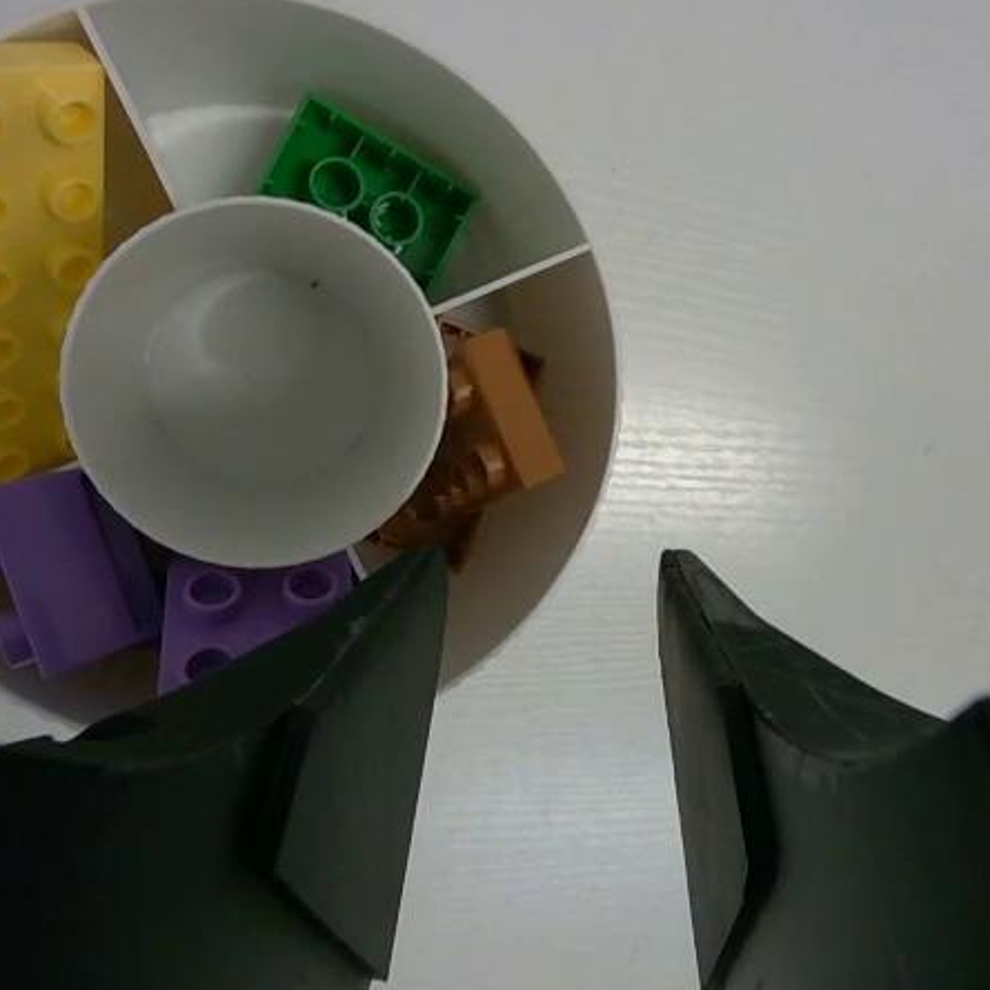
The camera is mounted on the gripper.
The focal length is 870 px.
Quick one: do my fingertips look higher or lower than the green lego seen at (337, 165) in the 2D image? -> Lower.
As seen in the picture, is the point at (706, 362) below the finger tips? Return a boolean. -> False.
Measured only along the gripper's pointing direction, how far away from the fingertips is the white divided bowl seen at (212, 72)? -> About 0.107 m.
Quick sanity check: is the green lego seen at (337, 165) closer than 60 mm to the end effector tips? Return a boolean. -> False
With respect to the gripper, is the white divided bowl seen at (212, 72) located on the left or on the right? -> Left.
